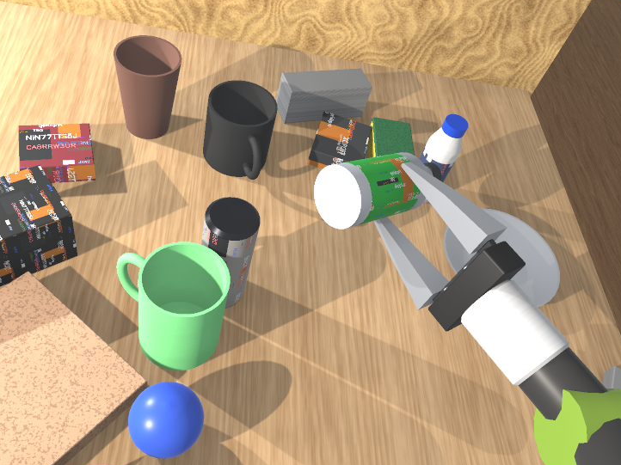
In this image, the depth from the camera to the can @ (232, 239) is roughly 565 millimeters.
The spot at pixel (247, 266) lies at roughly 621 millimeters from the camera.
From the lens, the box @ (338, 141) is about 833 millimeters away.
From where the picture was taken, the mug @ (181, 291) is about 642 millimeters away.
